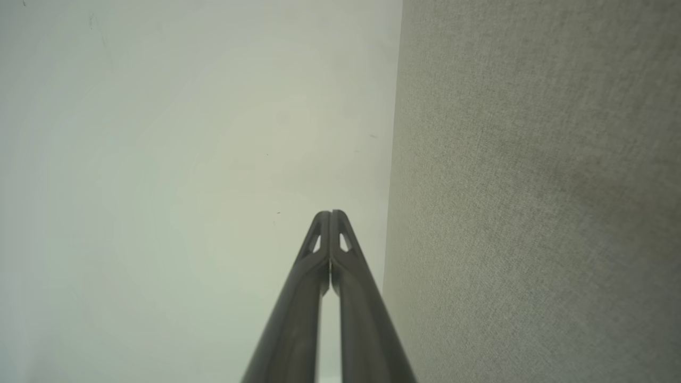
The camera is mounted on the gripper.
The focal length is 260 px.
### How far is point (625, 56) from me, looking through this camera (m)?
Roughly 0.101 metres

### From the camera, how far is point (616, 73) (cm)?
Roughly 10.4 centimetres

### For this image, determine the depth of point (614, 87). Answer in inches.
Roughly 4.2 inches

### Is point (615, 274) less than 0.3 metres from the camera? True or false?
True

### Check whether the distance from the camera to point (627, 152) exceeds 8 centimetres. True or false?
True

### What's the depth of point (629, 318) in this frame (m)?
Roughly 0.108 metres

